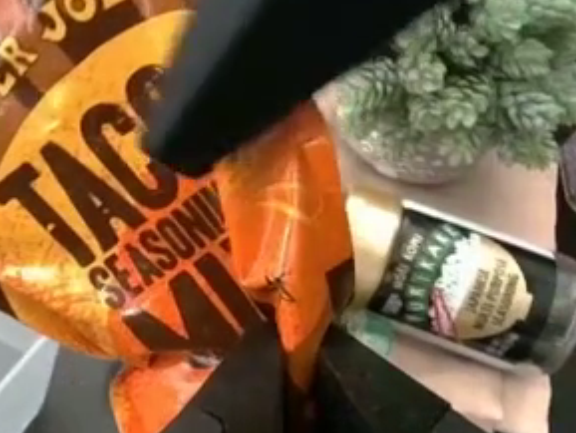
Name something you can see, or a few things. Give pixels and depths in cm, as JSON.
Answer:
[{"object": "orange taco-seasoning packet", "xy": [76, 176], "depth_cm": 10.0}]

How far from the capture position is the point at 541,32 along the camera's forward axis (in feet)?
1.044

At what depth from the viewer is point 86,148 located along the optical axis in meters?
0.099

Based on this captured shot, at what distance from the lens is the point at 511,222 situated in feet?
1.283

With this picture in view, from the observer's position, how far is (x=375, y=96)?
0.321 meters

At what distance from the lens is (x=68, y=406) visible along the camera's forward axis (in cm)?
25.2

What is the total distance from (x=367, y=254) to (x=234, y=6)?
0.711 ft

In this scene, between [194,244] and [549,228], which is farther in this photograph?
[549,228]

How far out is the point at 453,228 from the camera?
0.292m

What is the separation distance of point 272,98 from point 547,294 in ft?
0.780

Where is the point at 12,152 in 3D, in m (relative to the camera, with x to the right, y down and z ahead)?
(-0.043, -0.010, 0.098)

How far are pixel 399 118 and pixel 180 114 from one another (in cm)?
26.8

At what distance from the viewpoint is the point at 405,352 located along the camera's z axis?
11.93 inches

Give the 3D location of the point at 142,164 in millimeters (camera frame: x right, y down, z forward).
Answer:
(-23, -8, 101)

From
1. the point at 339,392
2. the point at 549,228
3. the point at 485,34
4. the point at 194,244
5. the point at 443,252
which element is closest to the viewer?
the point at 339,392

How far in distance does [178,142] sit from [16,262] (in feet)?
0.145

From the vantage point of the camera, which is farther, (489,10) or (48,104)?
(489,10)

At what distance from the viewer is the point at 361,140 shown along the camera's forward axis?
0.355 m
